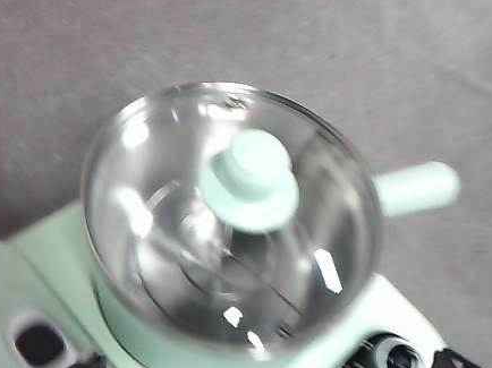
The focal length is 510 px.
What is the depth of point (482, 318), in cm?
44.4
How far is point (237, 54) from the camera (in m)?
0.513
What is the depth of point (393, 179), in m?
0.337
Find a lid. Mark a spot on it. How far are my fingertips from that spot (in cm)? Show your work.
Where the fingertips would meet: pixel (274, 367), depth ≈ 12.3 cm
Lid: pixel (232, 210), depth ≈ 24.0 cm
Ahead = object depth - fingertip depth = 24.0 - 12.3 = 11.7 cm
Right of the fingertips ≈ -1.9 cm
Down from the fingertips ≈ -4.6 cm
Total distance = sqrt(ahead^2 + right^2 + down^2) = sqrt(11.7^2 + (-1.9)^2 + (-4.6)^2) = 12.7 cm
